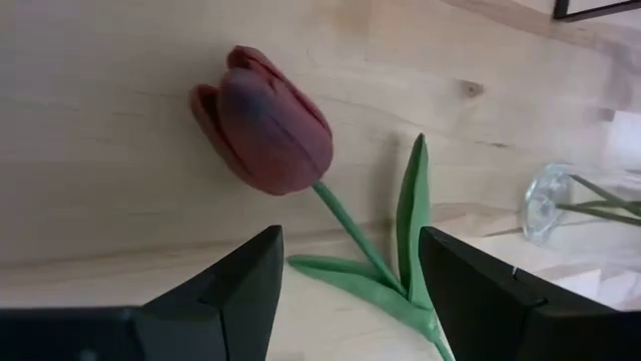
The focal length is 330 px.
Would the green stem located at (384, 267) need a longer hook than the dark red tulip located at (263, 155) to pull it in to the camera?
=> yes
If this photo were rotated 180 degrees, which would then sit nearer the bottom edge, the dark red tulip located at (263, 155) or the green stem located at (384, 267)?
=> the dark red tulip
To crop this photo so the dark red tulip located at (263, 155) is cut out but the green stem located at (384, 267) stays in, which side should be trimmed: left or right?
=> left
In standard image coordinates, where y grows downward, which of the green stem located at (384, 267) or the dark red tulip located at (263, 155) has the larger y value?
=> the green stem
